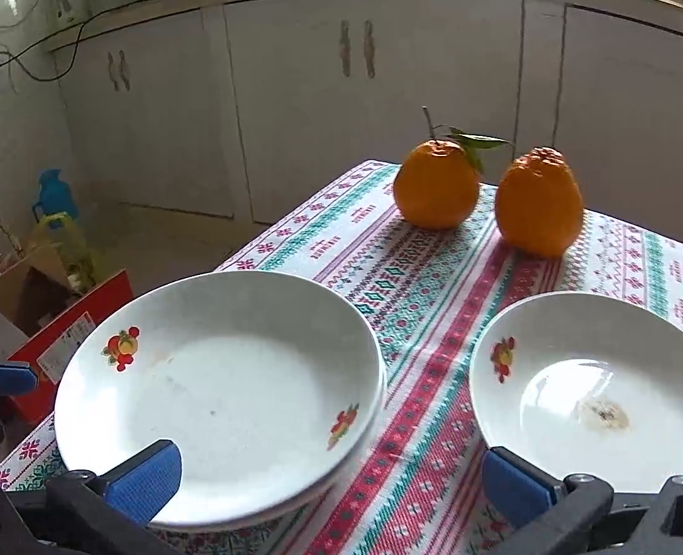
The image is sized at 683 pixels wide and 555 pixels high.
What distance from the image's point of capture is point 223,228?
1.49 metres

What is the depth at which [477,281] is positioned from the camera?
35.7 cm

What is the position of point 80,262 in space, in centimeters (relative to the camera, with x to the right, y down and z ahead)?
(-70.1, -6.0, 112.7)

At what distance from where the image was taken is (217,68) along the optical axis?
118.0 centimetres

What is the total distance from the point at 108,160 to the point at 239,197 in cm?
61.0

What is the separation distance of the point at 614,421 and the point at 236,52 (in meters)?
1.21

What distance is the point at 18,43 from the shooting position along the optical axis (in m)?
1.22

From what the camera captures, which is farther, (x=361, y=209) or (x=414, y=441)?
(x=361, y=209)

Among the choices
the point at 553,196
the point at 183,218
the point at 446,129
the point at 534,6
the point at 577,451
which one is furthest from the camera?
the point at 183,218

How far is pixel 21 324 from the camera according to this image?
2.884 ft

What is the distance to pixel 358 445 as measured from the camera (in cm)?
18.7

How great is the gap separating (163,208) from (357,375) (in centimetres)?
151.0

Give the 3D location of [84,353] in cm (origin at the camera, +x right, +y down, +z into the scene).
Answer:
(-15.3, 4.2, 24.6)

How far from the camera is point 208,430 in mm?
235

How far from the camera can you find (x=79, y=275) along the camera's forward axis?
1120 millimetres

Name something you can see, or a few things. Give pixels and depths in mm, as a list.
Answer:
- red cardboard box (66, 328): 694 mm
- patterned tablecloth (412, 474): 221 mm
- smaller soiled plate (606, 398): 253 mm

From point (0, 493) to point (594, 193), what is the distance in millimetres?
1100

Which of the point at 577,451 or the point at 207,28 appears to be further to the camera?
the point at 207,28
